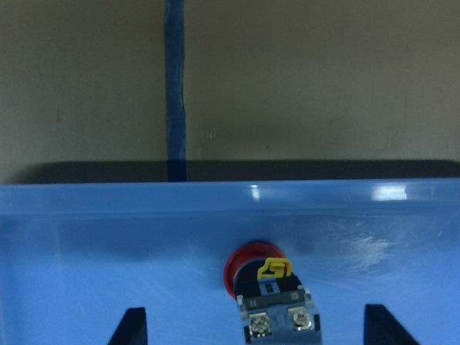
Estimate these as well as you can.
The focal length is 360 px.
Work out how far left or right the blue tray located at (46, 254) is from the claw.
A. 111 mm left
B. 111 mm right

A

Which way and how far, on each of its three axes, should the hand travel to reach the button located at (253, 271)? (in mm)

1 mm right, 17 mm up, 8 mm forward

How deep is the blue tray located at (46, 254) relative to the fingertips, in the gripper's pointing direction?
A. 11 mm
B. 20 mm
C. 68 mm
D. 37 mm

D

